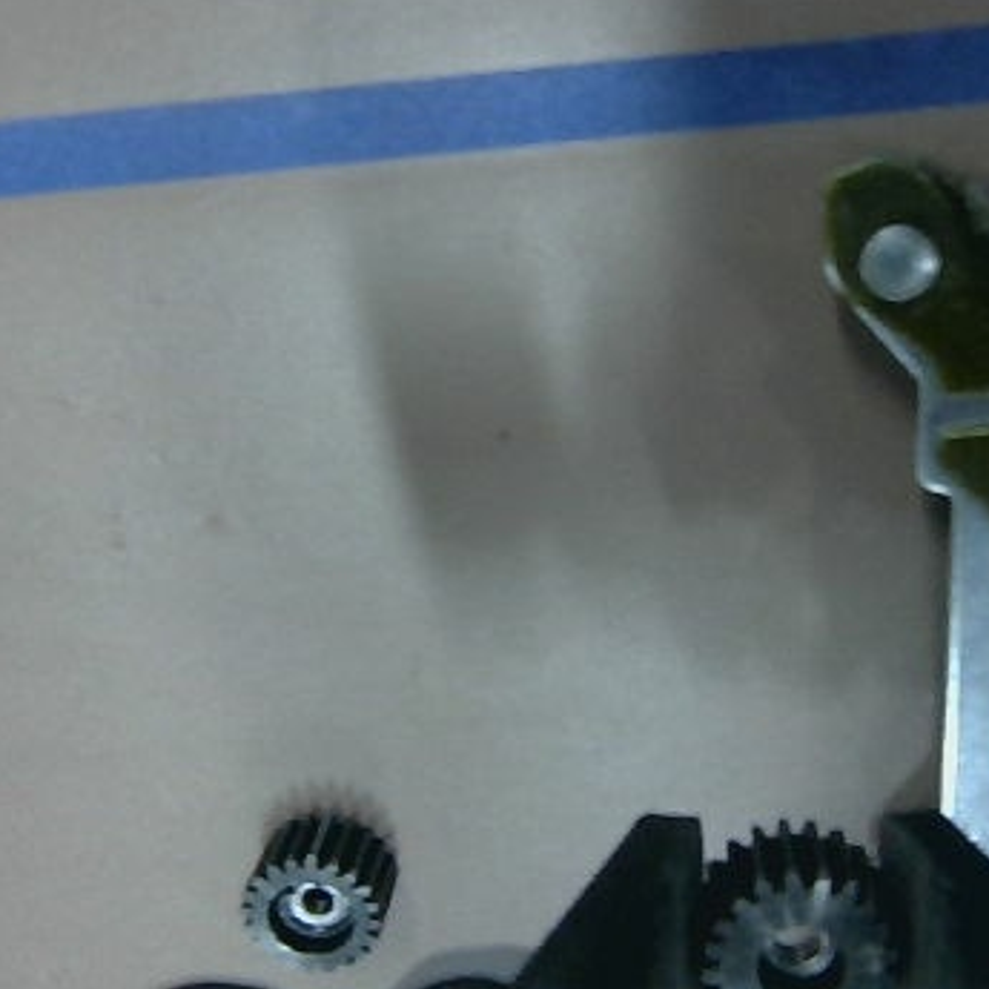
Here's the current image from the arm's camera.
[INFO] delta to the small black toothed bearing gear located at (316, 898) (gripper frame): left 7.0 cm, down 2.5 cm, forward 4.4 cm
